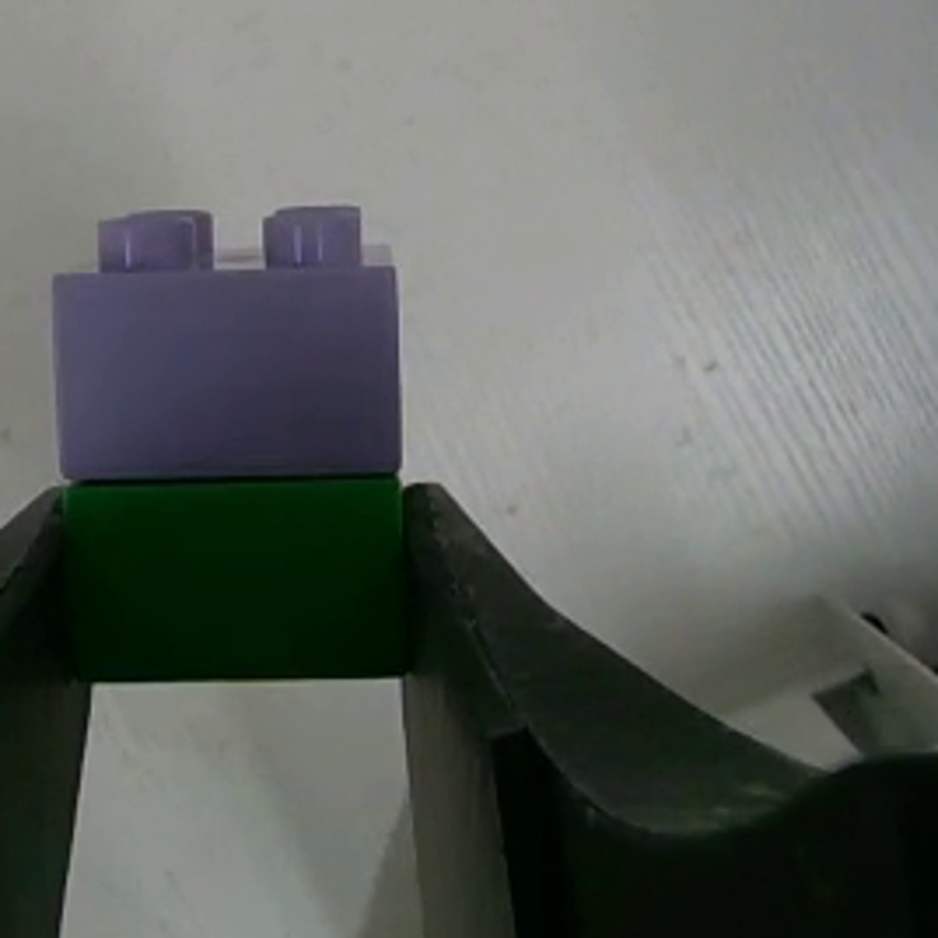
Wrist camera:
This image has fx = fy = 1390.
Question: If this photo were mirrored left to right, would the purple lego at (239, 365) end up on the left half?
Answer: no

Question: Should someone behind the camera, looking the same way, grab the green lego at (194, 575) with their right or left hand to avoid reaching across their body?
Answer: left

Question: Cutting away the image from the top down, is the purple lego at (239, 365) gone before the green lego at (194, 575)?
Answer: yes

